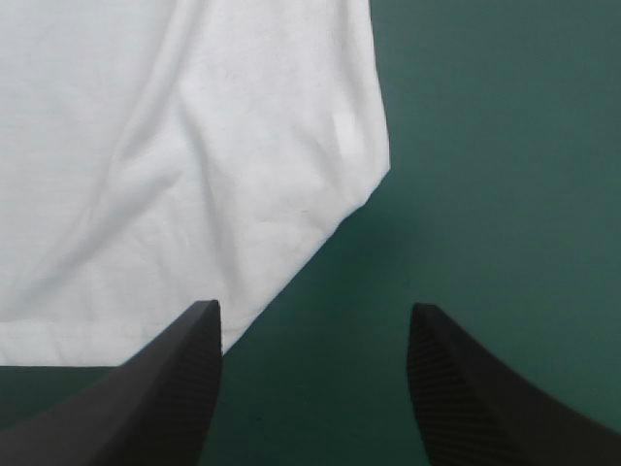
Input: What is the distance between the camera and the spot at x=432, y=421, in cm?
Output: About 10.3 cm.
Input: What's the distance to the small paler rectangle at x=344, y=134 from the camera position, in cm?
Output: Approximately 23.1 cm.
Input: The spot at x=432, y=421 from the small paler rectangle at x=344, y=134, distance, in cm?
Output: They're about 15.2 cm apart.
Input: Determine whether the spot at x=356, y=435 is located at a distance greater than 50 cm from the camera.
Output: No.
